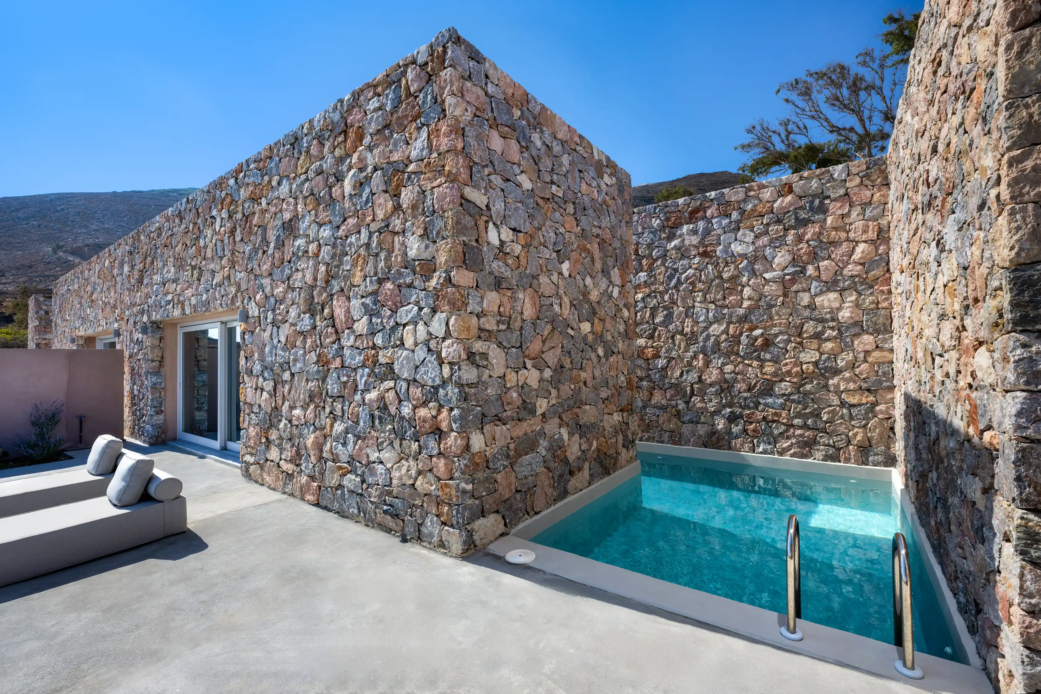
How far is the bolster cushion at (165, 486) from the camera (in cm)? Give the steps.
Opposite edges: (148, 480), (179, 494)
True size ≈ 27.2 cm
Size in pixels = √((179 − 148)² + (494 − 480)²) = 34 px
Focal length ≈ 470 px
Distance from the camera = focal length × true size / size in pixels = 470 × 27.2 / 34 = 376.0 cm
